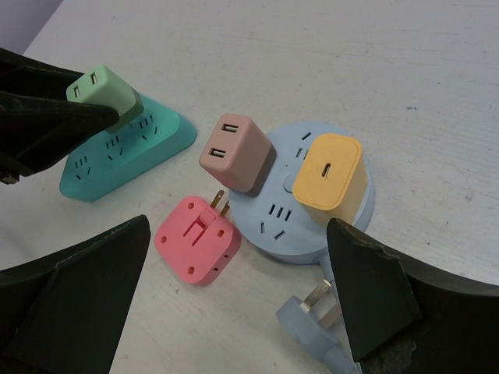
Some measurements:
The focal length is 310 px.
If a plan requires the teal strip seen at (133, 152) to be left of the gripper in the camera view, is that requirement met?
yes

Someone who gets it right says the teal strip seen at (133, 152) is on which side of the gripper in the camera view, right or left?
left

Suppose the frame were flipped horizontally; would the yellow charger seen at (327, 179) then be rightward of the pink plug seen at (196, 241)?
no

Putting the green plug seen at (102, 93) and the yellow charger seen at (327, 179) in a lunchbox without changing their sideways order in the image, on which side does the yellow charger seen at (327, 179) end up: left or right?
right

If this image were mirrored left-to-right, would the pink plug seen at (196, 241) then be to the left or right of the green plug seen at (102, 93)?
left

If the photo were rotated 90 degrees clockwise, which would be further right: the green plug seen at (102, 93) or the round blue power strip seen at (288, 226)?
the green plug

